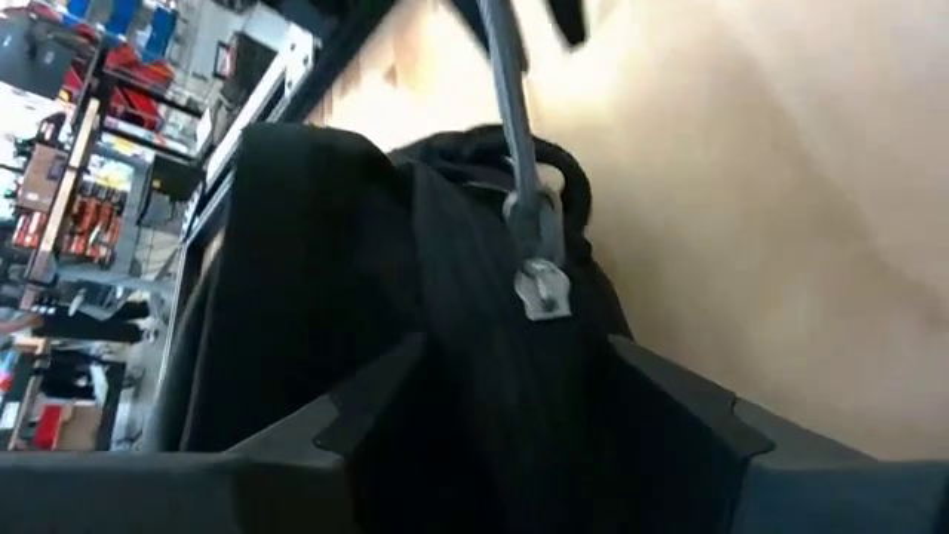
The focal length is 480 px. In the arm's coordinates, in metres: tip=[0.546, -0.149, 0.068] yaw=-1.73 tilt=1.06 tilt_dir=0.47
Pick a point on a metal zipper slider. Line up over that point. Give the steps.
Metal zipper slider: pixel (541, 285)
Where the gripper would land: (522, 354)
Gap right in the image ~ 0.016 m
Gap up in the image ~ 0.009 m
Image right, in the arm's axes = (cos(yaw), sin(yaw)) = (cos(-1.73), sin(-1.73)) = (-0.159, -0.987)
Image up, in the arm's axes = (-sin(yaw), cos(yaw)) = (0.987, -0.159)
Move = gap right * image right + gap up * image up = 0.016 * (-0.159, -0.987) + 0.009 * (0.987, -0.159) = (0.006, -0.017) m
Goal = tip + move = (0.546, -0.149) + (0.006, -0.017) = (0.552, -0.166) m
Length of the move = sqrt(0.006**2 + (-0.017)**2) = 0.018 m
Lined up before the move (within 0.02 m)? 0.018 < 0.02, so yes
